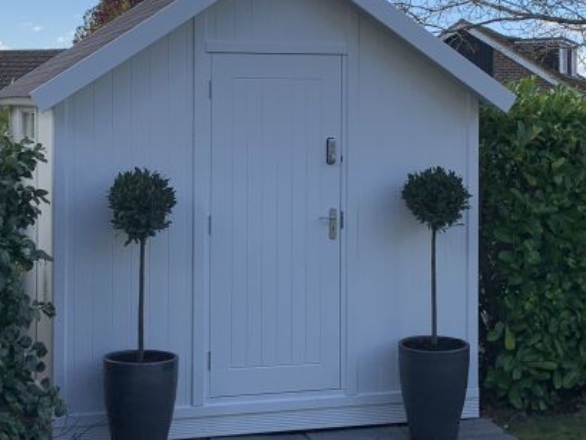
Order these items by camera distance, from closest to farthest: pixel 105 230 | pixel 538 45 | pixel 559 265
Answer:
1. pixel 105 230
2. pixel 559 265
3. pixel 538 45

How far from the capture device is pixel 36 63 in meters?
28.6

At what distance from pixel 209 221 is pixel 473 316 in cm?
201

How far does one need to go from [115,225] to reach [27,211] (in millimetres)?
731

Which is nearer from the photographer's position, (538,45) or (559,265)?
(559,265)

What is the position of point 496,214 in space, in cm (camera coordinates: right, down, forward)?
(144, -4, 757)

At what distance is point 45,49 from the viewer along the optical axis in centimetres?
3030

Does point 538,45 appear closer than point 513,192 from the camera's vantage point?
No

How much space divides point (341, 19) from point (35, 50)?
2481 centimetres

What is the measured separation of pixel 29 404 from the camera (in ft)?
17.0

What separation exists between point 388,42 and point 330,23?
0.43m

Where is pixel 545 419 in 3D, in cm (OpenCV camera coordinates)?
(178, 141, 752)

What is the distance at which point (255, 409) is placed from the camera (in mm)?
6800

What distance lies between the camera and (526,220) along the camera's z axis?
7.49 metres

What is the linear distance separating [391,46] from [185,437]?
9.52 feet

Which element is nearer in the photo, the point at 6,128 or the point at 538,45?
the point at 6,128

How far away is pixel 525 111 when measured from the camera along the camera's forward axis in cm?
752

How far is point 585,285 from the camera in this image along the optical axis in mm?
7599

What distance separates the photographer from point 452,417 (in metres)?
6.72

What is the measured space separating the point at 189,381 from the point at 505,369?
233 cm

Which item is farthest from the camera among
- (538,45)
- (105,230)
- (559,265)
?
(538,45)

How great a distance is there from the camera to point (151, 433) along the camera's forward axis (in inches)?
238

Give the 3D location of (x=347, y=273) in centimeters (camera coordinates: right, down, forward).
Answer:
(36, 35, 698)
